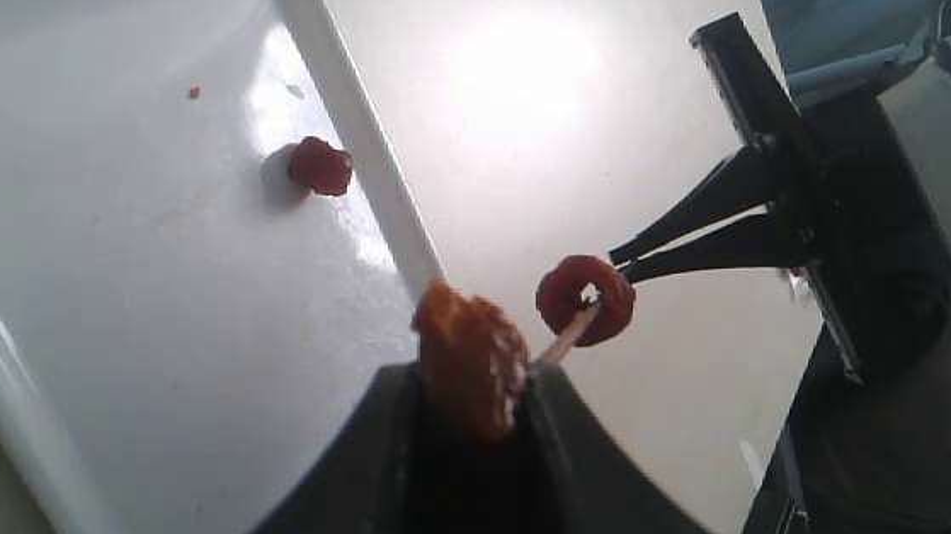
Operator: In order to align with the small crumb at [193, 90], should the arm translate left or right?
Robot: left
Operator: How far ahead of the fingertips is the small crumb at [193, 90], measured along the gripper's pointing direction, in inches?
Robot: 8.1 in
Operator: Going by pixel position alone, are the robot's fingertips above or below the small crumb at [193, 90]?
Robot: below
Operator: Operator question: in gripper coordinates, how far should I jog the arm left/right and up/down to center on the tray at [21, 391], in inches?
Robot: left by 5.1 in and down by 2.6 in
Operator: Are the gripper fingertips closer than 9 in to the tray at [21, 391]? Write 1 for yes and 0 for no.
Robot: 1
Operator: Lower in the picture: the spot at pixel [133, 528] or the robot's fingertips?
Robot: the spot at pixel [133, 528]
